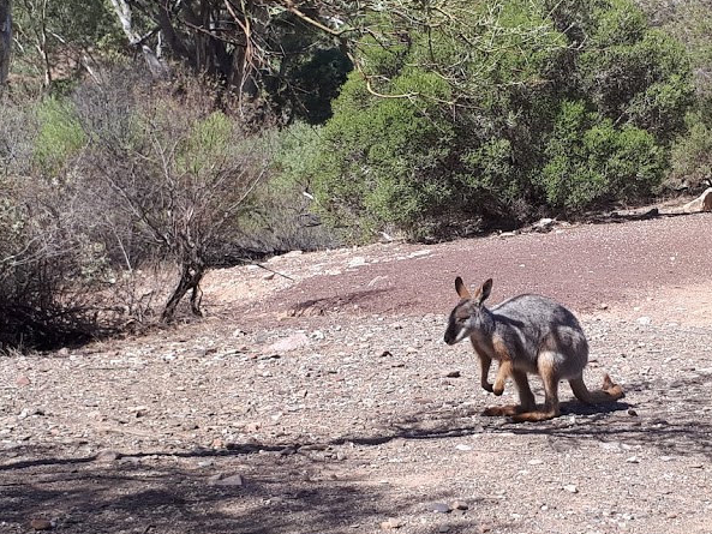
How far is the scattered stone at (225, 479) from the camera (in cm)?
639.5
